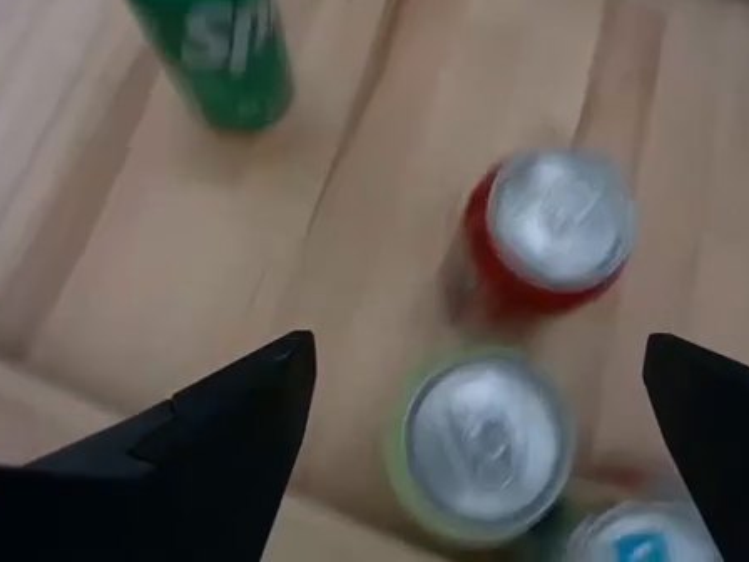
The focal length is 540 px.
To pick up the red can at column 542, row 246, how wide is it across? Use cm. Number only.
6
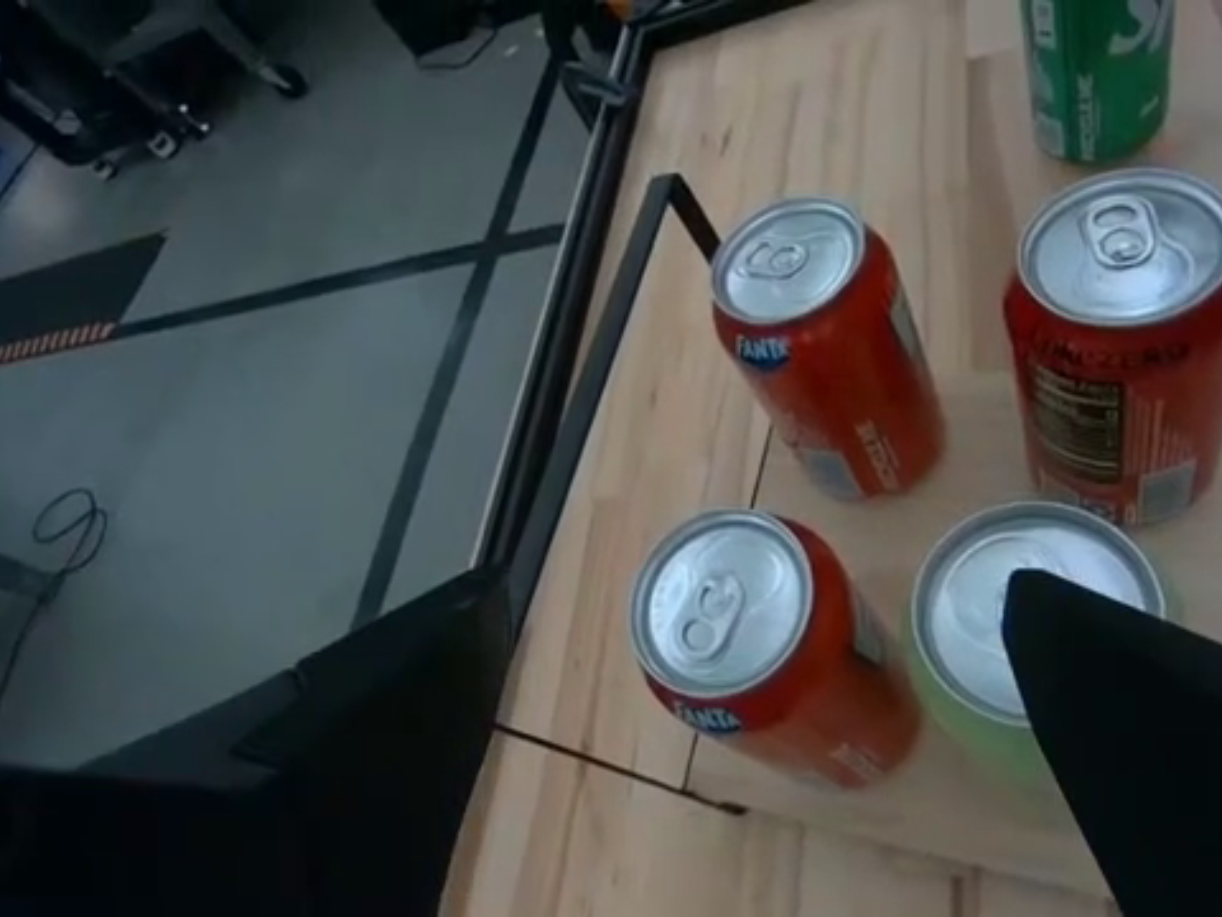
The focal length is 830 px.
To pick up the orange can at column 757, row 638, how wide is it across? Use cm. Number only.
6
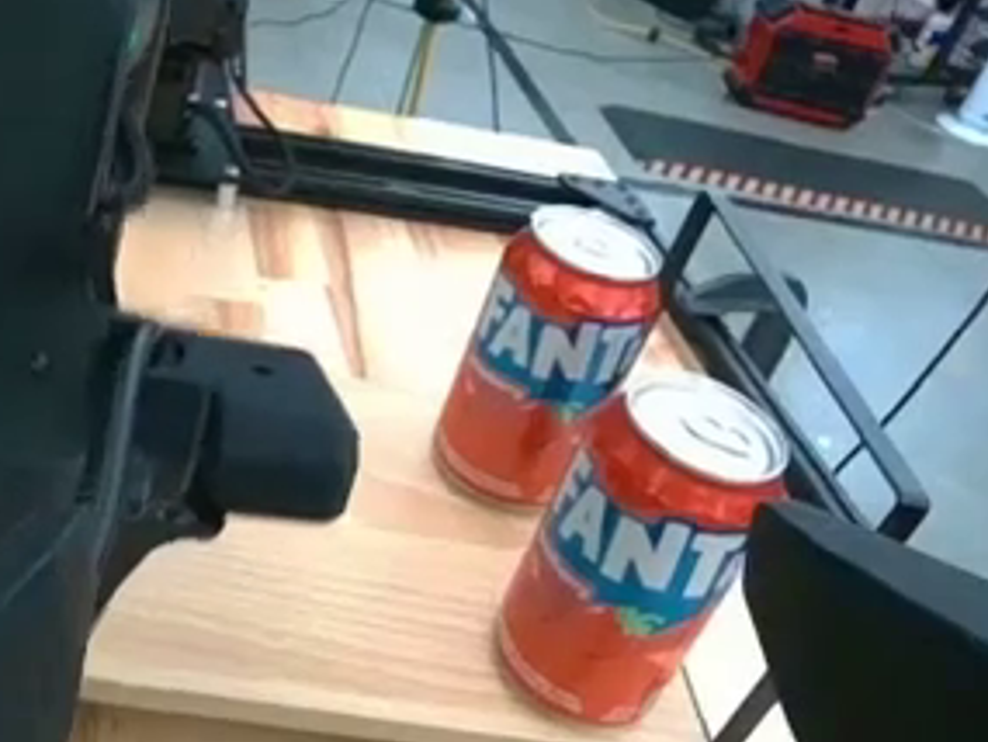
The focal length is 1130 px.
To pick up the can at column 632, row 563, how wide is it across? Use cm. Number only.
6
